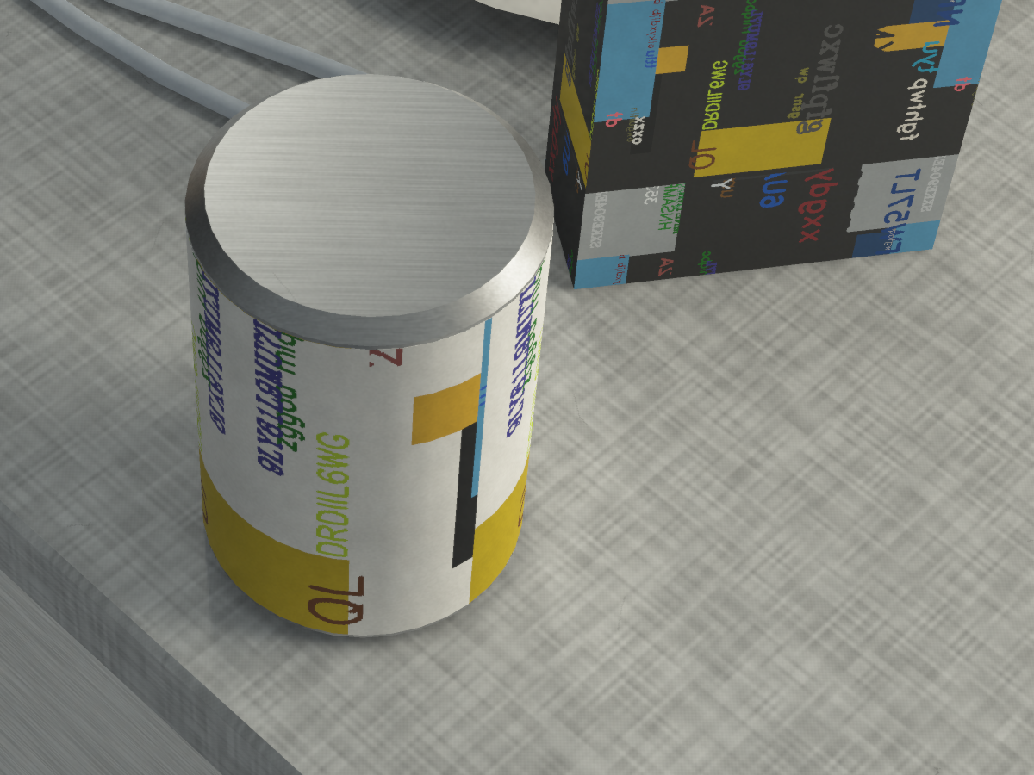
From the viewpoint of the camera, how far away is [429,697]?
56.8 centimetres

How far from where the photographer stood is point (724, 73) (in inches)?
23.36

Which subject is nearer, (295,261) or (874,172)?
(295,261)

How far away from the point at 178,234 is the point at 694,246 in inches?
5.11

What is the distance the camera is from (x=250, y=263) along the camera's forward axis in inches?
19.62

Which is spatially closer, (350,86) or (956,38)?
(350,86)

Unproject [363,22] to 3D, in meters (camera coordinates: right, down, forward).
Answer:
(-0.042, -0.100, 0.701)

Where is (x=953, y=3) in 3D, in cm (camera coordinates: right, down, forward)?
(10.0, -8.8, 59.0)

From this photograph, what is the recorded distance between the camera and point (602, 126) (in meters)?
0.60

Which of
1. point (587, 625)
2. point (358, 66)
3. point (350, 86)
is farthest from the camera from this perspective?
point (358, 66)

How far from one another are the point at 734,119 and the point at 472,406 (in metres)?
0.13

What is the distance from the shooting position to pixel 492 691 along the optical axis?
22.43 inches

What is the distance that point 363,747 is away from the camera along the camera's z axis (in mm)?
559

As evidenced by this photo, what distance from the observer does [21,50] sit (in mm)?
686

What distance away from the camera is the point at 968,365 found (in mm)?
637

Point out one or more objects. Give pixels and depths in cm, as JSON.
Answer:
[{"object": "can", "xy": [366, 348], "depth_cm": 49.3}]

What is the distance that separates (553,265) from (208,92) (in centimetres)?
10.4

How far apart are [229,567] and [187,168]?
13.2cm
